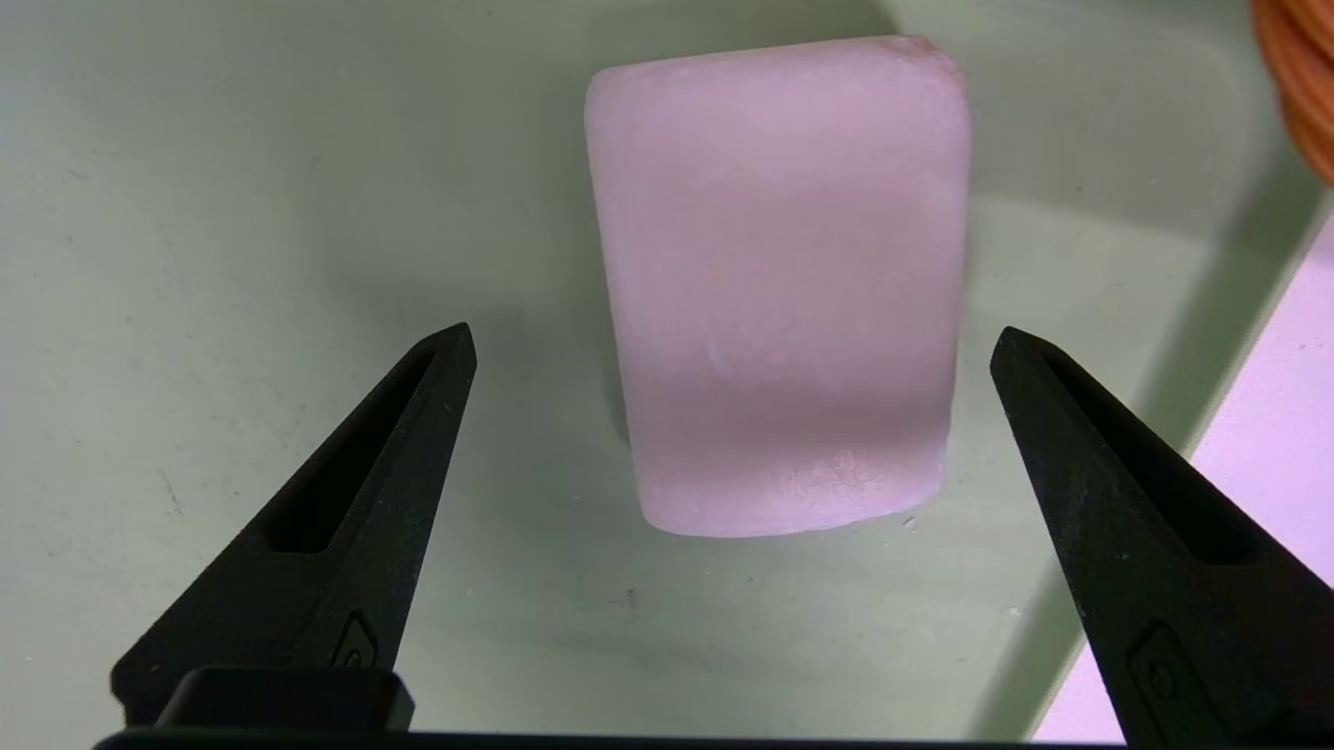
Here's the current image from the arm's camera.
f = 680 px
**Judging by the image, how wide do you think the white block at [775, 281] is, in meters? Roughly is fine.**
roughly 0.06 m

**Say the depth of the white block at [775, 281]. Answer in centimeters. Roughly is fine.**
roughly 11 cm

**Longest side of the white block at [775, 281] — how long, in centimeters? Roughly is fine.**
roughly 8 cm

